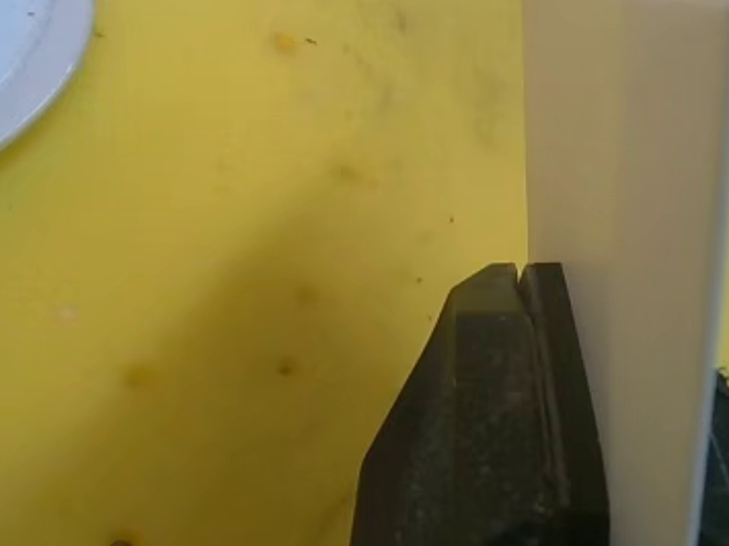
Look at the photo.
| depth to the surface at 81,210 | 135 mm |
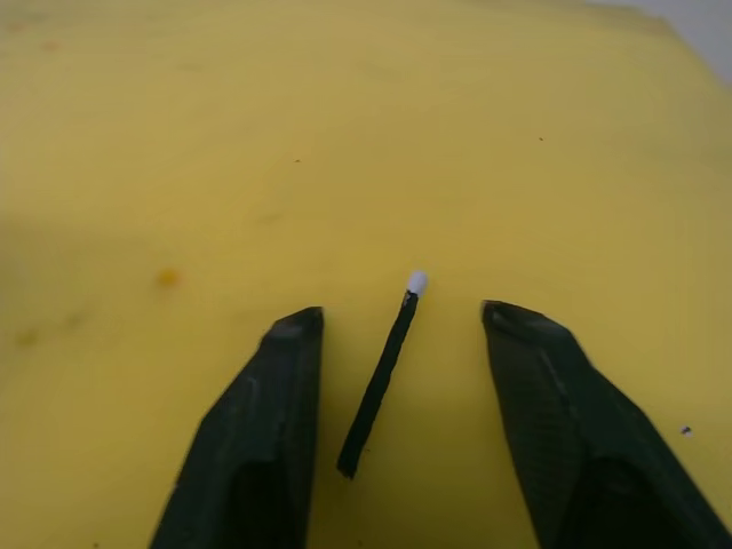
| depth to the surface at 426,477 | 80 mm |
